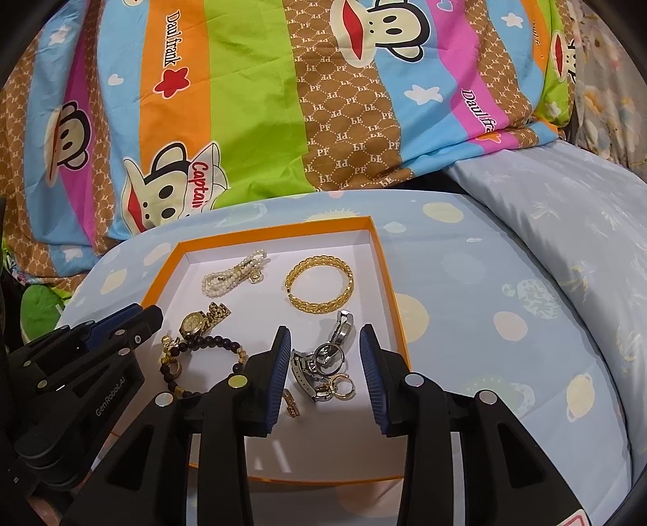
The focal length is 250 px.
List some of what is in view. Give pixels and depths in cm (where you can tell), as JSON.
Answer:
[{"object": "gold woven bangle", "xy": [320, 287]}, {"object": "pale blue spotted pillow", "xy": [485, 308], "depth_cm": 16.8}, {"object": "silver watch", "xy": [324, 356], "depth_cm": 15.1}, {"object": "pearl bracelet", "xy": [235, 273]}, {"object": "orange-rimmed box", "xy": [388, 283], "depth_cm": 16.7}, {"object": "dark beaded bracelet", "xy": [202, 360]}]

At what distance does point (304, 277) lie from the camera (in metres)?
0.22

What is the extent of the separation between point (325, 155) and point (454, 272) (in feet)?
0.78

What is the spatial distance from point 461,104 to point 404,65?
0.13m

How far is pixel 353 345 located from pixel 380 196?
0.711 feet

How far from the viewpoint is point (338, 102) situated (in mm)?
331

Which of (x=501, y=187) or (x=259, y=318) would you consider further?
(x=501, y=187)

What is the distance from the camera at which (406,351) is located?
0.410 feet

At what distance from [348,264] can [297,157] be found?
0.686ft

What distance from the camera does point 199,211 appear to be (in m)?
0.34

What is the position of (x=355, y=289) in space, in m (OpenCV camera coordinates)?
(0.024, 0.014, 0.202)

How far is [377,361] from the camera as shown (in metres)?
0.09

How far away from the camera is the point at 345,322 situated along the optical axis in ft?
0.51

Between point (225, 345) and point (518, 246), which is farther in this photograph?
point (518, 246)

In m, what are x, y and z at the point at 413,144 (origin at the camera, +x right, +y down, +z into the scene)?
(0.130, -0.189, 0.321)

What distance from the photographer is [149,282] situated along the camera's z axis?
0.25 meters

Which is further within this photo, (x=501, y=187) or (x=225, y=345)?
(x=501, y=187)

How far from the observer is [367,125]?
1.092ft
